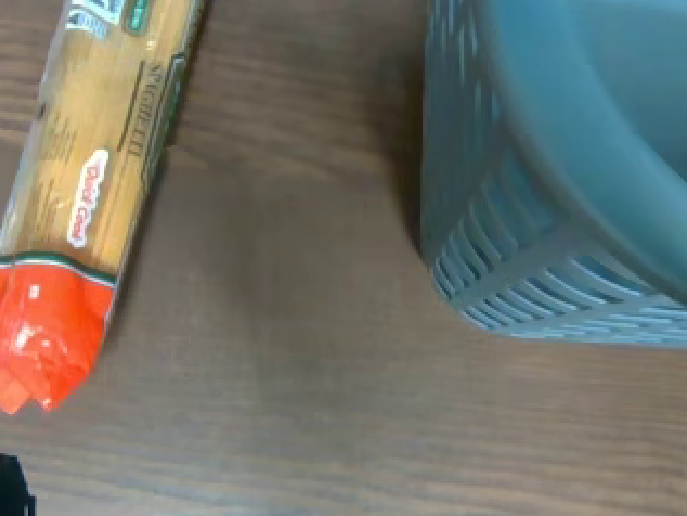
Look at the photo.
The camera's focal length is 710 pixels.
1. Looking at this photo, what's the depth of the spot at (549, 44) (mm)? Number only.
125
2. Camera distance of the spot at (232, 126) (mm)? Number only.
411
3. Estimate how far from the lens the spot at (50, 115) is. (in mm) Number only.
346
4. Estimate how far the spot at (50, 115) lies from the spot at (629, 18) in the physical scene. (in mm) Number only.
336
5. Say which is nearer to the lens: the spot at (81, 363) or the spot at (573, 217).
spot at (573, 217)
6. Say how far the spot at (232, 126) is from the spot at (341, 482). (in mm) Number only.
207
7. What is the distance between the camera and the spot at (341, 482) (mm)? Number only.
369
